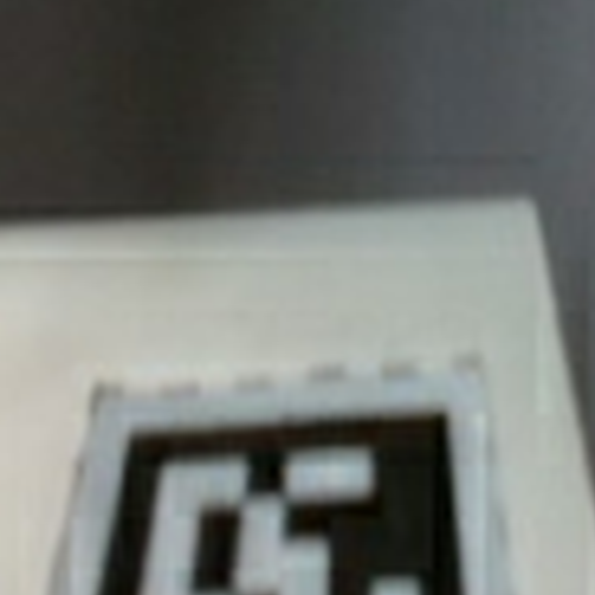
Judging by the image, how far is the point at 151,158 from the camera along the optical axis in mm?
132

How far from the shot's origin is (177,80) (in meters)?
0.129

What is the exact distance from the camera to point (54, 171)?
13.3cm

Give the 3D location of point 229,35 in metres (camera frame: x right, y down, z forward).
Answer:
(-0.008, -0.018, 0.127)

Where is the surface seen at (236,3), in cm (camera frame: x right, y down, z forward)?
(-0.7, -2.0, 12.6)

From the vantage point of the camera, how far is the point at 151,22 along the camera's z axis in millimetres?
127

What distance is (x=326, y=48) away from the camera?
127 mm

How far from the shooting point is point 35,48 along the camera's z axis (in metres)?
0.128

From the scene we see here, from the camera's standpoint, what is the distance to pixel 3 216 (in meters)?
0.135

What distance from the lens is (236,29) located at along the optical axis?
126 mm

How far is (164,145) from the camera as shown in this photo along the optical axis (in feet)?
0.431
